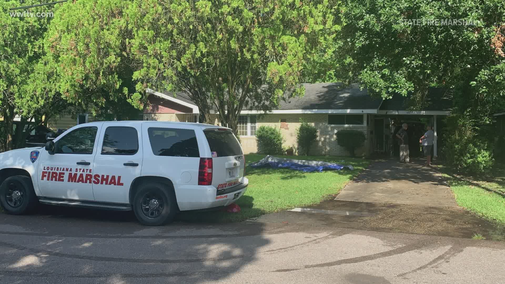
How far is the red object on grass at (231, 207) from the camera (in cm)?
850.0
